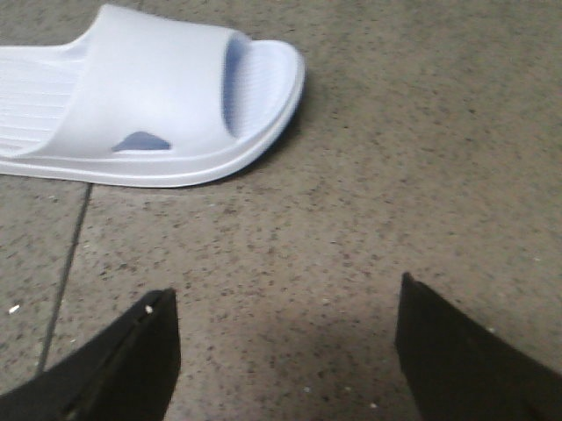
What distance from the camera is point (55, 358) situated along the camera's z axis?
21.2 cm

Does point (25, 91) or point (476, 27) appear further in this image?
point (476, 27)

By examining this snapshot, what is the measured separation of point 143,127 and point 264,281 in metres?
0.106

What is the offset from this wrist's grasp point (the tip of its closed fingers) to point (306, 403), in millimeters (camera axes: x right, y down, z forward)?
(10, 61, 84)

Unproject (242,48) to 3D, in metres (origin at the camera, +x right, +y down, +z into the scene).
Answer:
(-0.023, -0.097, 0.278)

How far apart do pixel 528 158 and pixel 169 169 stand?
0.215 meters

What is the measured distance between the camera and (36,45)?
1.064 feet

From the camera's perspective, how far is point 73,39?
327mm

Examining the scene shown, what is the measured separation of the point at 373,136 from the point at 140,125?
0.465 feet

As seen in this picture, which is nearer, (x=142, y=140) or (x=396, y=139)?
(x=142, y=140)

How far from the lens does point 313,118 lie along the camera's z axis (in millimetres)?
285

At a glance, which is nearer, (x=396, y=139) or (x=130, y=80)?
(x=130, y=80)

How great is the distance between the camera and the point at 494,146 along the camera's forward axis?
0.270m

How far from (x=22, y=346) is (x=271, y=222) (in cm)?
14.0

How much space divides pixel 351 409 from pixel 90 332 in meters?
0.132

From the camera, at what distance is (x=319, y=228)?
0.244 meters

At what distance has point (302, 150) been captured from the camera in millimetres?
272

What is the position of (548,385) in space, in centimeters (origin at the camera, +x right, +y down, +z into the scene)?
(4.2, 2.9, 6.8)

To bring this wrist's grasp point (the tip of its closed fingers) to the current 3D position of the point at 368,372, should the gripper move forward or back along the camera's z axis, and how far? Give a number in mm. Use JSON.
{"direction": "forward", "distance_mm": 90}

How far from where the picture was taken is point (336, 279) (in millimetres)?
229

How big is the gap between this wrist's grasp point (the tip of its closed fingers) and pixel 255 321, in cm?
10.8

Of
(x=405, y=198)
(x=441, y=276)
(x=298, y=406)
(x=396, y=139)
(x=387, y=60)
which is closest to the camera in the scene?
(x=298, y=406)

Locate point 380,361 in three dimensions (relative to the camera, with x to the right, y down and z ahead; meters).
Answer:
(0.049, 0.077, 0.208)

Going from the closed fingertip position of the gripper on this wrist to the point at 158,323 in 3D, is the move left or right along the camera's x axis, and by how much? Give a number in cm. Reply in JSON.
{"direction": "left", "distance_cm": 3.0}

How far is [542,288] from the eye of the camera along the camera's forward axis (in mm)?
225

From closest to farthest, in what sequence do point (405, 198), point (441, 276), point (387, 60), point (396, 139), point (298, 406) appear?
1. point (298, 406)
2. point (441, 276)
3. point (405, 198)
4. point (396, 139)
5. point (387, 60)

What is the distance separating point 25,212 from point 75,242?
3.8cm
